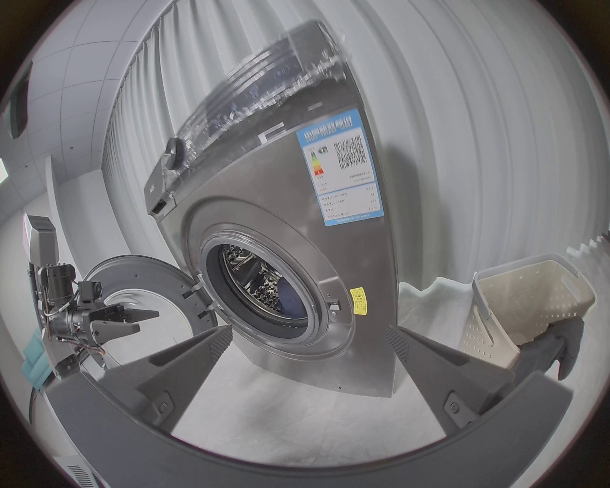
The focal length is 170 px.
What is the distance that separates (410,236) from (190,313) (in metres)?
0.869

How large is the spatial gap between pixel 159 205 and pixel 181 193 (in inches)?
5.78

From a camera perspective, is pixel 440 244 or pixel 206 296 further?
pixel 440 244

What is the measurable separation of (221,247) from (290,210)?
0.285 meters

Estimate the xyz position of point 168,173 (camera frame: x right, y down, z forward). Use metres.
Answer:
(-0.280, -0.143, 0.260)

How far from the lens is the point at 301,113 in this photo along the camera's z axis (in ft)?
0.465

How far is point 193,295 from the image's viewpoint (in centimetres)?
40.2

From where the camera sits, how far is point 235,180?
0.211 meters

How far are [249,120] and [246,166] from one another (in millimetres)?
58

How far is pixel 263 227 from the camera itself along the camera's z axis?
24.2cm

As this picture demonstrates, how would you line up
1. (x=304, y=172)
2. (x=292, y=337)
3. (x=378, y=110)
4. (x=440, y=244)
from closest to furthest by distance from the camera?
(x=304, y=172) → (x=292, y=337) → (x=378, y=110) → (x=440, y=244)

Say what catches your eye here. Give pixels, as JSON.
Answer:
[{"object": "dark garment", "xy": [552, 346]}]

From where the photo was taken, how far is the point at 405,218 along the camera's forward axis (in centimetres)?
64.4

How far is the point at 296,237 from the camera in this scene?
225 mm

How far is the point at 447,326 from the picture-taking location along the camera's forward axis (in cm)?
50.9

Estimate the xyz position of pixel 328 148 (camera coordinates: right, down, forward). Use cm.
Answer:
(2.3, -9.5, 15.2)

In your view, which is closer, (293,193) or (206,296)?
(293,193)

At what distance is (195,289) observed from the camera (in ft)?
1.358
